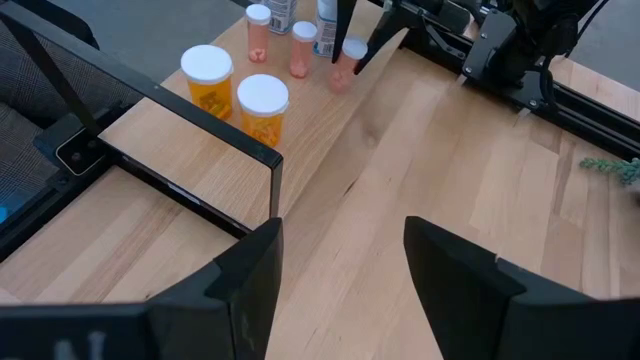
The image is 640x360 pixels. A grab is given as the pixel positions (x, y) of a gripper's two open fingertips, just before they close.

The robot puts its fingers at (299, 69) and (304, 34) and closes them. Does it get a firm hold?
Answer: Yes

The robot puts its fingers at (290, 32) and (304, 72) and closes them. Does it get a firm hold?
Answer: Yes

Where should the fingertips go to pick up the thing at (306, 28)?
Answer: [[282, 47], [322, 55]]

